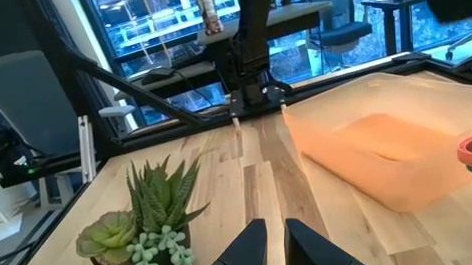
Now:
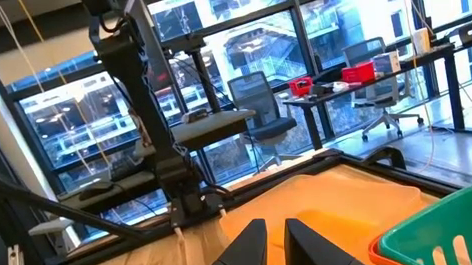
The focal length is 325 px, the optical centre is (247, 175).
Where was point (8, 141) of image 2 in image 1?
[74, 24]
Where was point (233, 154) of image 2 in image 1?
[294, 62]
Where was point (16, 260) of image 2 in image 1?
[85, 130]
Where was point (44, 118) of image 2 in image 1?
[108, 5]
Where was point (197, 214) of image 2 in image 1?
[257, 106]
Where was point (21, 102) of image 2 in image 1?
out of view
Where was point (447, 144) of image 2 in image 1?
out of view
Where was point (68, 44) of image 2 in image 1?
out of view
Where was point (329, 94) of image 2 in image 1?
out of view
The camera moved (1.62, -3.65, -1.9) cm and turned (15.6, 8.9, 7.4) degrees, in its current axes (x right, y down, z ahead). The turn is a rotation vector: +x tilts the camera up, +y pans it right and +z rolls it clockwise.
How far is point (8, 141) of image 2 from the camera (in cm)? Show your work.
In image 1: (74, 24)
Lens distortion: small
Corrected for the turn = (74, 24) rotated by (-15.6, -8.9, -7.4) degrees = (7, 138)
Parallax in y = 138 − 141 = -3 px, too small to triangulate
Estimated depth ≈ 305.0 cm
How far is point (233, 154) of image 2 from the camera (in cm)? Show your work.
In image 1: (294, 62)
Lens distortion: small
Corrected for the turn = (294, 62) rotated by (-15.6, -8.9, -7.4) degrees = (233, 154)
Parallax in x = 233 − 233 = 0 px, too small to triangulate
Estimated depth ≈ 356.7 cm
